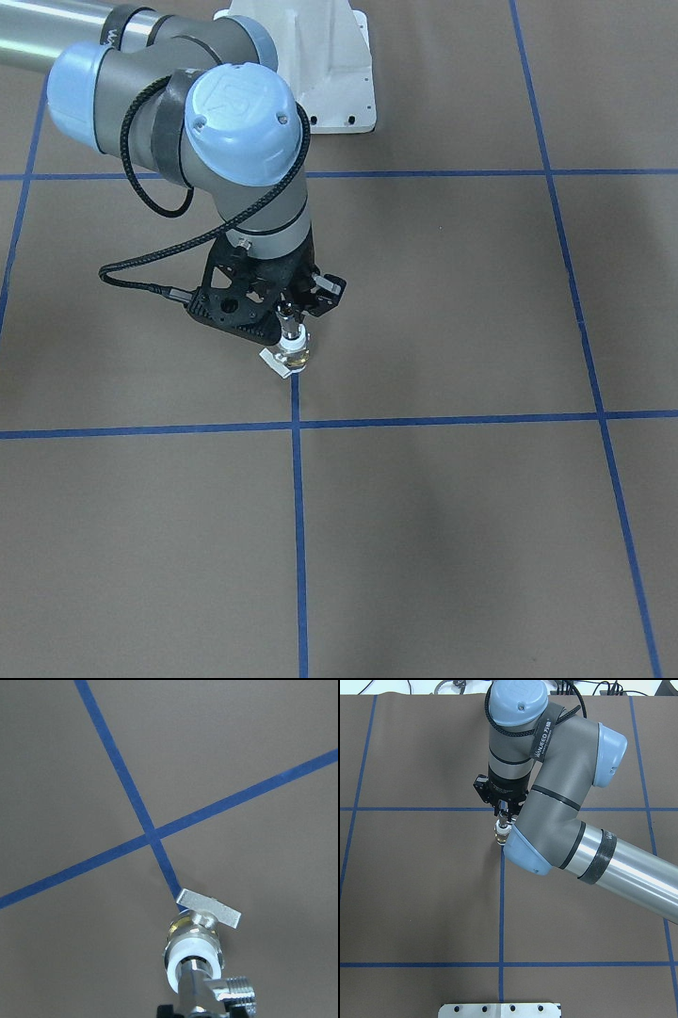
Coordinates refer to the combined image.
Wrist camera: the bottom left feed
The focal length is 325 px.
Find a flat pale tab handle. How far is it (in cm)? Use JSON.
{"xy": [210, 909], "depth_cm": 23.4}
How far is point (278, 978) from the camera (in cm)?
29.1
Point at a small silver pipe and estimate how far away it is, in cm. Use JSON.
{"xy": [201, 990], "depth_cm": 16.0}
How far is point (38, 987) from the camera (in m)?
0.30
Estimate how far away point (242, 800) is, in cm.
27.8
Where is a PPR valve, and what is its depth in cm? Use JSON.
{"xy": [192, 946], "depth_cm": 20.3}
